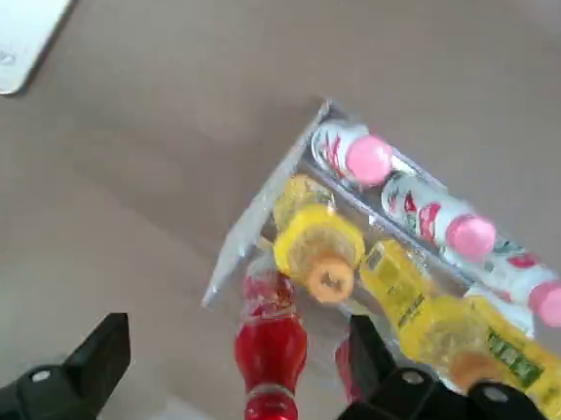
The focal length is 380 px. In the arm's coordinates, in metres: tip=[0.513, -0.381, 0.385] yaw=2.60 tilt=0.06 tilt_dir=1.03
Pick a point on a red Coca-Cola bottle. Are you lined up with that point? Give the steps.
Red Coca-Cola bottle: at (272, 338)
Going straight down, the gripper lands at: (260, 184)
Gap right in the picture ~ 0.013 m
Gap up in the picture ~ -0.057 m
Picture right, in the arm's axes = (cos(yaw), sin(yaw)) = (cos(2.60), sin(2.60)) = (-0.857, 0.516)
Picture up, in the arm's axes = (-sin(yaw), cos(yaw)) = (-0.516, -0.857)
Move = gap right * picture right + gap up * picture up = 0.013 * (-0.857, 0.516) + (-0.057) * (-0.516, -0.857) = (0.018, 0.056) m
Target = tip + move = (0.513, -0.381) + (0.018, 0.056) = (0.531, -0.325) m
Length of the move = sqrt(0.018**2 + 0.056**2) = 0.059 m
Lined up (within 0.02 m)? 0.059 >= 0.02, so no
